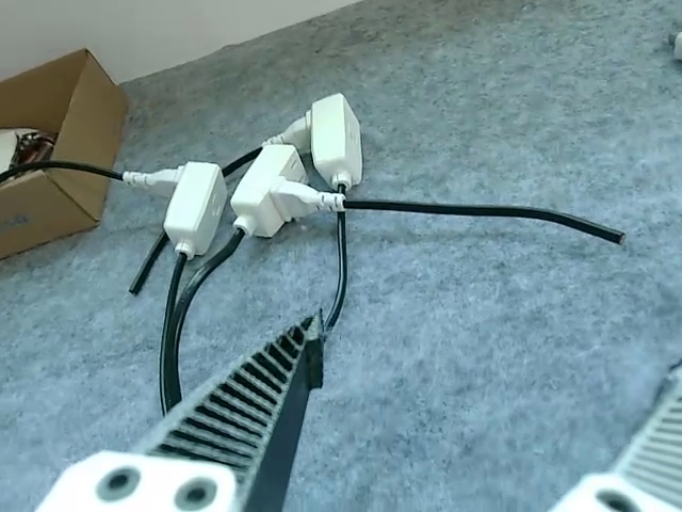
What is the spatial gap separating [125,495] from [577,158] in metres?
0.237

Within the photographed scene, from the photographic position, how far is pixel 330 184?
26.4 centimetres

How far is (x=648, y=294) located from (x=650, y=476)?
13.8 cm

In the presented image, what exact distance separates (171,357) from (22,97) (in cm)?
29.3

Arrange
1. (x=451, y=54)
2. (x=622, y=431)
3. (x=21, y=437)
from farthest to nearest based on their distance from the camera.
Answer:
(x=451, y=54), (x=21, y=437), (x=622, y=431)

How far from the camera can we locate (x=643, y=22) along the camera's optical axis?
0.283 meters

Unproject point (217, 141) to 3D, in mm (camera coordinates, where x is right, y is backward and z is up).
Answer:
(-85, -334, 80)

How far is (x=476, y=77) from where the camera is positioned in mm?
296

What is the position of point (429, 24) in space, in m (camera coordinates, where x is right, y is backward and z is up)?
(0.064, -0.346, 0.166)

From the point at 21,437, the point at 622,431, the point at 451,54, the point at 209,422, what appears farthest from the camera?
the point at 451,54

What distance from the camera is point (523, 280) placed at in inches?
8.12

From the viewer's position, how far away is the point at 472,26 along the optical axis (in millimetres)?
329

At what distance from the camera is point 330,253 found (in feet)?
0.803

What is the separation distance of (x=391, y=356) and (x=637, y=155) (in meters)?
0.151

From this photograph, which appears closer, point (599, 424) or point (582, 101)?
point (599, 424)

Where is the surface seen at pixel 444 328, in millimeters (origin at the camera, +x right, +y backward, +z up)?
(44, -203, -30)

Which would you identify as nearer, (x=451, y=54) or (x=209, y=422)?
(x=209, y=422)

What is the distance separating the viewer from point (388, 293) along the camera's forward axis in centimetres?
22.1

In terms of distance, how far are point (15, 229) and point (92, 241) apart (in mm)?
48

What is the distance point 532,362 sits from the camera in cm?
18.5

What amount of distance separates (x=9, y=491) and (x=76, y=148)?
0.200 meters

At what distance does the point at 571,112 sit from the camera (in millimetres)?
257

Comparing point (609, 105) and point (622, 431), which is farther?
point (609, 105)
